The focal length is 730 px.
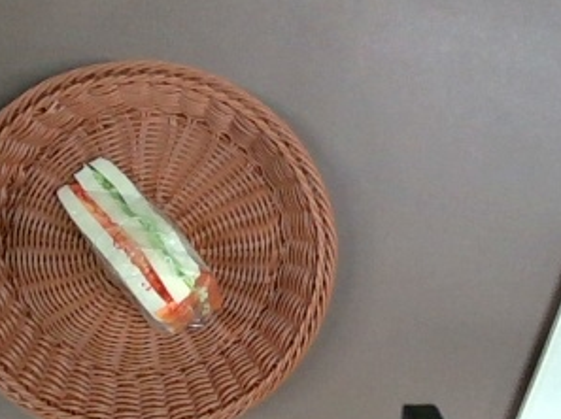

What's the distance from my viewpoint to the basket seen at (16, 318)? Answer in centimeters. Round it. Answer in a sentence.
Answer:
It's about 58 cm away.
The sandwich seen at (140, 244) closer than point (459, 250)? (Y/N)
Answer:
Y
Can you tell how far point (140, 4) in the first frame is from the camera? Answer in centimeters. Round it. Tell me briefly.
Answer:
Somewhere near 56 cm.
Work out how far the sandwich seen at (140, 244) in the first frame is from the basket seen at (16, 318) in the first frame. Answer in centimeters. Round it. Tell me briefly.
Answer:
15 cm or so.
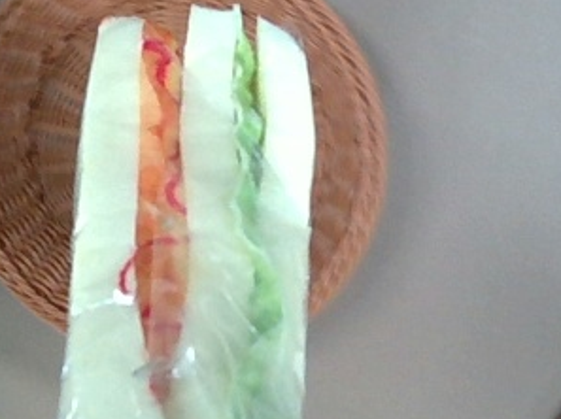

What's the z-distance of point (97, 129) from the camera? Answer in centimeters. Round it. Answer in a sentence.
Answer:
It's roughly 13 cm from the lens.
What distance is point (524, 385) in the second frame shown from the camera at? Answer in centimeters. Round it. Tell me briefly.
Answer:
57 cm.
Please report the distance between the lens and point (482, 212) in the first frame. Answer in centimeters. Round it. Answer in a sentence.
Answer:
I'd estimate 63 cm.
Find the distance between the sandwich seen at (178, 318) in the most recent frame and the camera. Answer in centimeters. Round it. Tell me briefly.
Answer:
About 12 cm.
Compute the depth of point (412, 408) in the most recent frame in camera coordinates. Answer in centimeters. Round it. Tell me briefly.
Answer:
58 cm.
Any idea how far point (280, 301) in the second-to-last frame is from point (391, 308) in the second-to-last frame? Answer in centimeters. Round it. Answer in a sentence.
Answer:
The distance is about 10 cm.
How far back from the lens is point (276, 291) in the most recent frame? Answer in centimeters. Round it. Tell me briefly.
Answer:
About 12 cm.
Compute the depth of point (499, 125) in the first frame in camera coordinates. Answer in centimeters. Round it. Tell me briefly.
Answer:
61 cm.
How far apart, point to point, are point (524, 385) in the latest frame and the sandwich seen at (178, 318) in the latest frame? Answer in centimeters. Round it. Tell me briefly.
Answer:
Estimated: 51 cm.
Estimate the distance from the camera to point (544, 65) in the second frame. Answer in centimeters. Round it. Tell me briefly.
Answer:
Looks like 51 cm.
